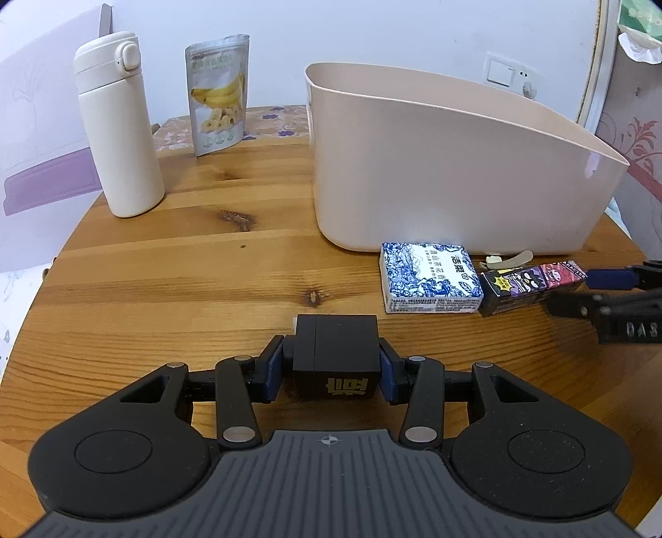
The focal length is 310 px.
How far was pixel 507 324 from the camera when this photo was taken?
188mm

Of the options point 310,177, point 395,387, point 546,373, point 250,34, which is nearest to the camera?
point 395,387

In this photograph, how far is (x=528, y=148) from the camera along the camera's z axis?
0.492 ft

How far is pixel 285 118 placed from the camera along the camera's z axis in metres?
0.481

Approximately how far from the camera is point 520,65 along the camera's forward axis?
0.515 meters

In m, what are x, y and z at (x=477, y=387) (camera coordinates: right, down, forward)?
(0.043, 0.035, 0.080)

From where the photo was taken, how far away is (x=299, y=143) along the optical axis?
1.285 feet

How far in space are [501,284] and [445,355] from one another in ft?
0.203

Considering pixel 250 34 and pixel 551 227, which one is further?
pixel 250 34

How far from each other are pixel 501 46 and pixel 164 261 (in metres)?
0.775

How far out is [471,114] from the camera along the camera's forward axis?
5.42 inches

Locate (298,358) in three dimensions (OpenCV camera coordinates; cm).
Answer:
(-1.4, 3.7, 12.7)

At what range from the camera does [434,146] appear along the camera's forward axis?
0.156 metres

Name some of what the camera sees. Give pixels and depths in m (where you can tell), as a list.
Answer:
- black box (335, 356): 0.127 m
- beige clip (507, 262)
- banana-chip pouch (217, 91): 0.323 m
- wooden table (166, 282): 0.201 m
- white flask (120, 141): 0.206 m
- purple cartoon box (534, 286): 0.183 m

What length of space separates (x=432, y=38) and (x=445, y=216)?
1.775 feet

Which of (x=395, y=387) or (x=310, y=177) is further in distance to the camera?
(x=310, y=177)

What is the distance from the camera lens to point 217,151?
0.371 m

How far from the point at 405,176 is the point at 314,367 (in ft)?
0.390
